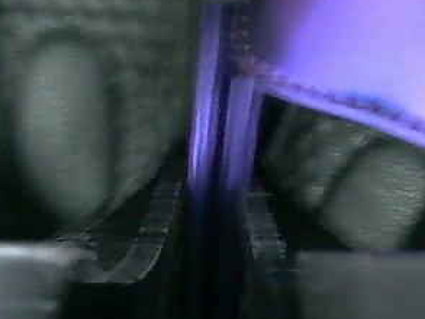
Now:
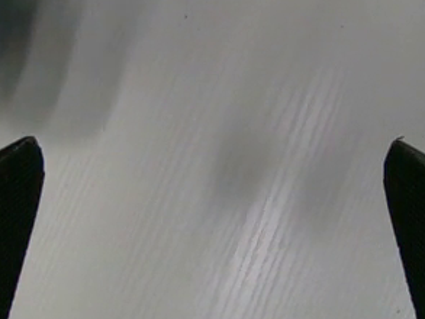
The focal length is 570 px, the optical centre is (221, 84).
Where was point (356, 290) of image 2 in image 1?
out of view
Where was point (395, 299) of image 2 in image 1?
out of view
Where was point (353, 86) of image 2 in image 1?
out of view
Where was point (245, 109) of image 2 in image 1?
out of view
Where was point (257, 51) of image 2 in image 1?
out of view
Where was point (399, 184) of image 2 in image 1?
on the gripper
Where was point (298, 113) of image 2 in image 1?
out of view
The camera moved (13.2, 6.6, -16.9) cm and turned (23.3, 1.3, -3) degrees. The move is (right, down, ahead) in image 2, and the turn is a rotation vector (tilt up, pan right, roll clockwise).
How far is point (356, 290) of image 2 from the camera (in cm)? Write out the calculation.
Match in image 1: out of view, so can't triangulate
Estimated depth ≈ 29.0 cm
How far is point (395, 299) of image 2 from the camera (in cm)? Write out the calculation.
Match in image 1: out of view, so can't triangulate
Estimated depth ≈ 28.5 cm
